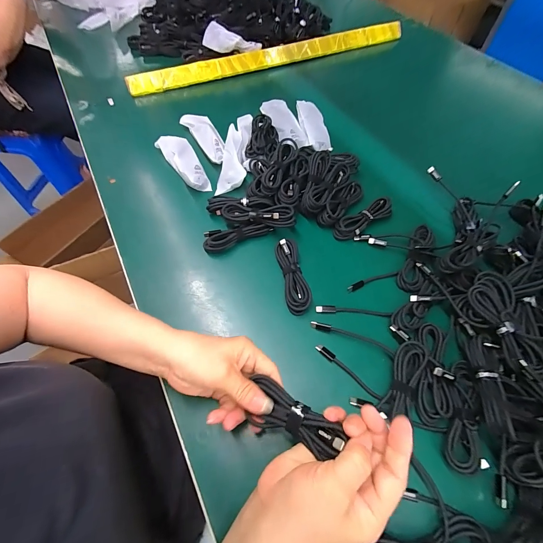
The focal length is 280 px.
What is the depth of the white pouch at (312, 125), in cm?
55.6
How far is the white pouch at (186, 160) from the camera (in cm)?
51.0
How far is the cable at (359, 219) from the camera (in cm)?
45.0
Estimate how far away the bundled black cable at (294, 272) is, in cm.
39.4
